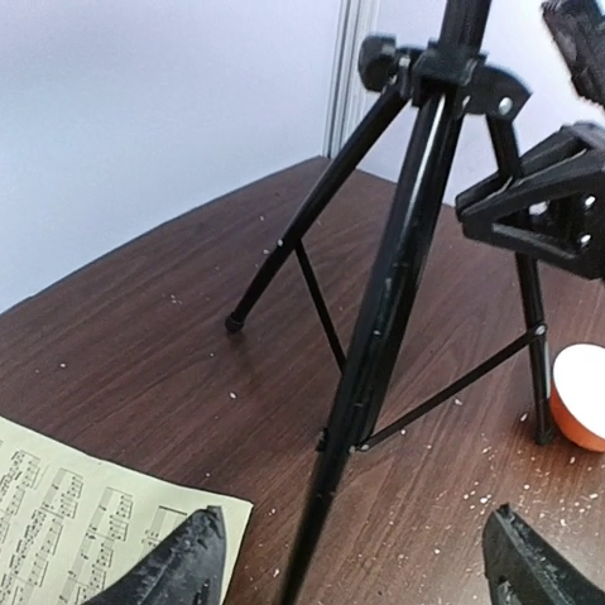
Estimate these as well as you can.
Q: how far is the hand from the small round bowl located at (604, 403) at the finger tips
[inches]
A: Around 15.1 inches, I'd say.
